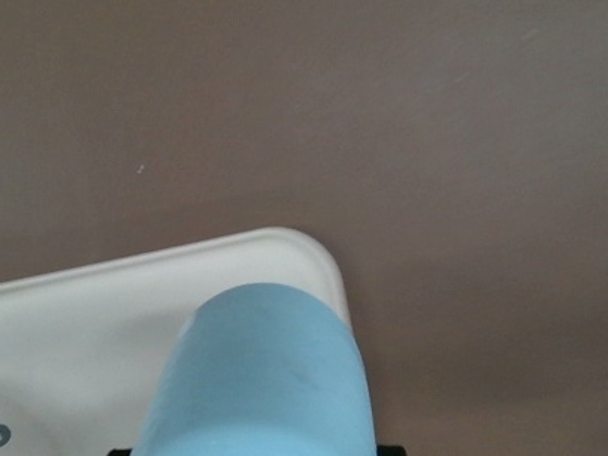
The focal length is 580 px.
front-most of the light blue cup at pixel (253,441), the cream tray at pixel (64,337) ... The light blue cup.
